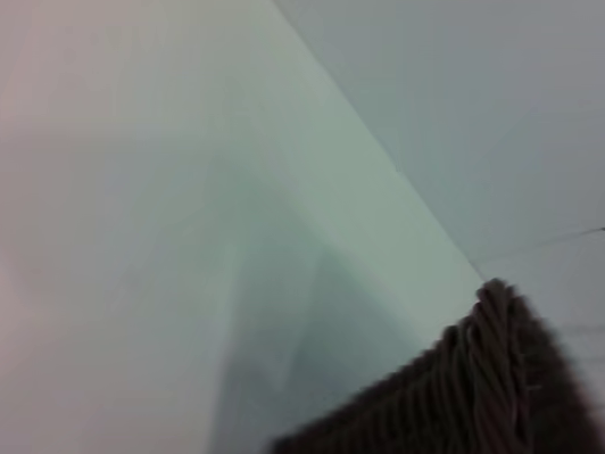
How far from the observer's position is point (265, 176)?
1.084 feet

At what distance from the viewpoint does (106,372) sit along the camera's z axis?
208mm

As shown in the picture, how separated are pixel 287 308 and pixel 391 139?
224 mm

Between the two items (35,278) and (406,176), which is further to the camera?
(406,176)

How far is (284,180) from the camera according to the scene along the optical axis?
34.7cm

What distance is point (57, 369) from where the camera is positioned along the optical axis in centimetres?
19.3

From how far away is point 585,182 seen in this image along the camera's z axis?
0.524m

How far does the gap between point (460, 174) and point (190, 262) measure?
317mm

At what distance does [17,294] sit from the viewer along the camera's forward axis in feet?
0.621

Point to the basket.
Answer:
[494,410]

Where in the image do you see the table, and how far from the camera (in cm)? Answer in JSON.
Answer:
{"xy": [130, 239], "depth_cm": 23.5}

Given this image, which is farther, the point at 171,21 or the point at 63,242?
the point at 171,21

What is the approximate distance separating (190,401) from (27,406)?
0.065m

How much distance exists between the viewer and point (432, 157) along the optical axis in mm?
512

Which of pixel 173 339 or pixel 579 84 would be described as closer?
pixel 173 339

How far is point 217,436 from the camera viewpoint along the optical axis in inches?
9.55

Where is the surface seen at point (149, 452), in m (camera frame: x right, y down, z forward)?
(-0.047, 0.069, 0.213)

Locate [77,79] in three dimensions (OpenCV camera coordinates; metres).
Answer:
(-0.076, -0.050, 0.237)

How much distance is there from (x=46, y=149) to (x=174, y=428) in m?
0.097
